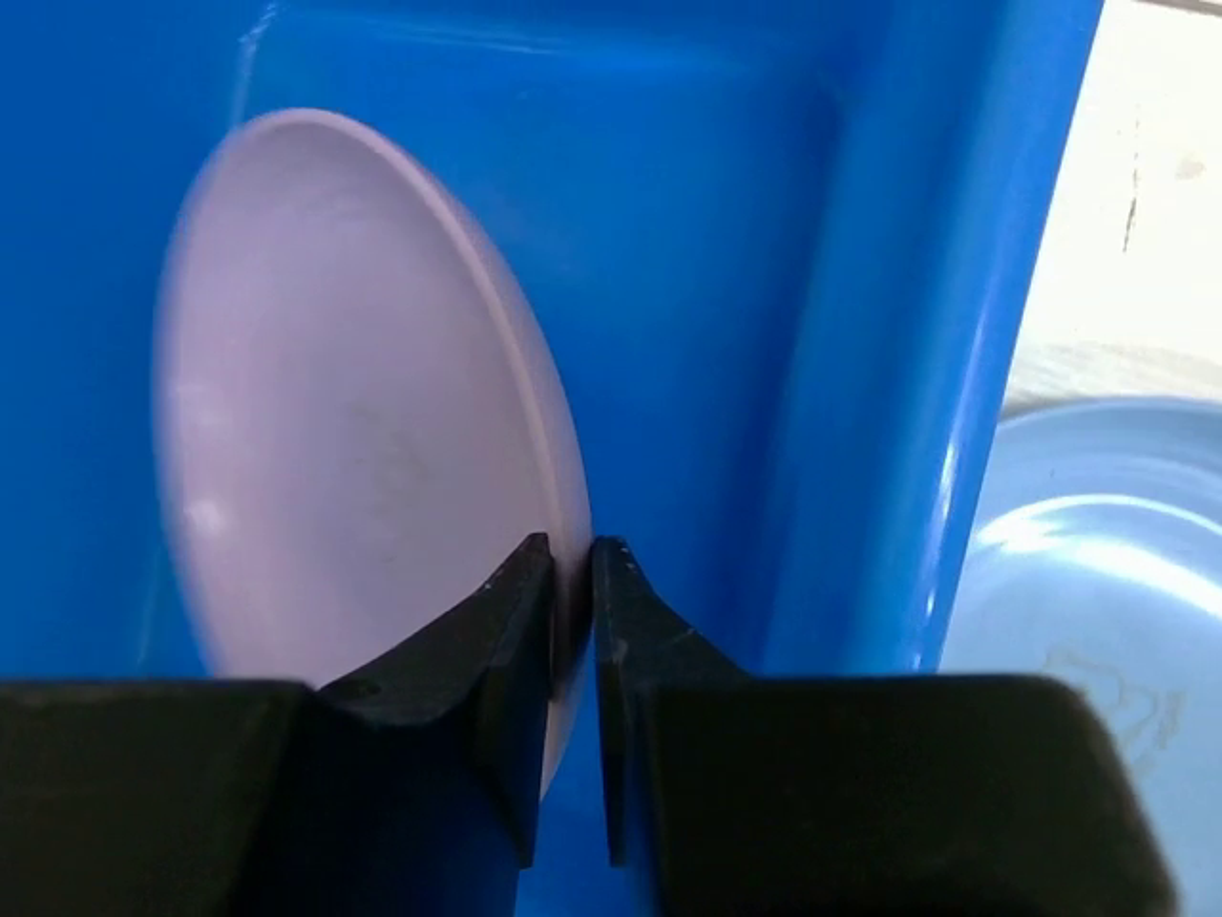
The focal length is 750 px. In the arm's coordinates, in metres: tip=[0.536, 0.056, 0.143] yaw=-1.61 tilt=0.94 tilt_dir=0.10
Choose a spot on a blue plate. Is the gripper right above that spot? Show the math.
Blue plate: at (1093, 572)
Going straight down, the gripper lands at: (587, 550)
Error right in the image ~ 0.139 m
Error up in the image ~ -0.016 m
Image right, in the arm's axes = (cos(yaw), sin(yaw)) = (cos(-1.61), sin(-1.61)) = (-0.039, -0.999)
Image up, in the arm's axes = (-sin(yaw), cos(yaw)) = (0.999, -0.039)
Move = error right * image right + error up * image up = 0.139 * (-0.039, -0.999) + (-0.016) * (0.999, -0.039) = (-0.021, -0.138) m
Target = tip + move = (0.536, 0.056) + (-0.021, -0.138) = (0.515, -0.082) m
Distance to move = sqrt((-0.021)**2 + (-0.138)**2) = 0.140 m
Lined up (within 0.02 m)? 0.140 >= 0.02, so no
